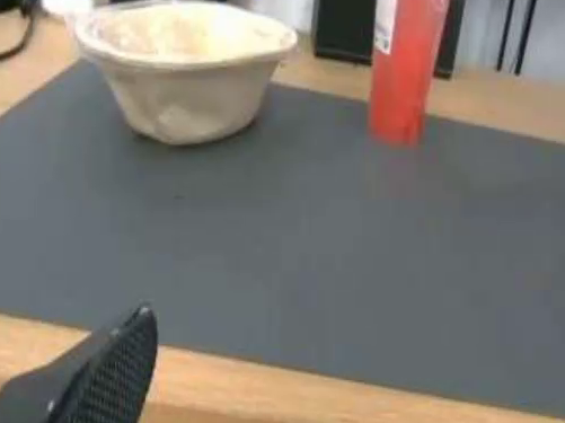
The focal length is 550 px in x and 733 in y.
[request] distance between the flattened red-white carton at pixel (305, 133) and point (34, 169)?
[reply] I don't see any flattened red-white carton in this image.
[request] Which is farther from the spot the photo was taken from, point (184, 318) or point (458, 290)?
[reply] Point (458, 290) sits farther back.
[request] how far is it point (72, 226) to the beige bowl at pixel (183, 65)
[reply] Best guess: 11.9 centimetres.
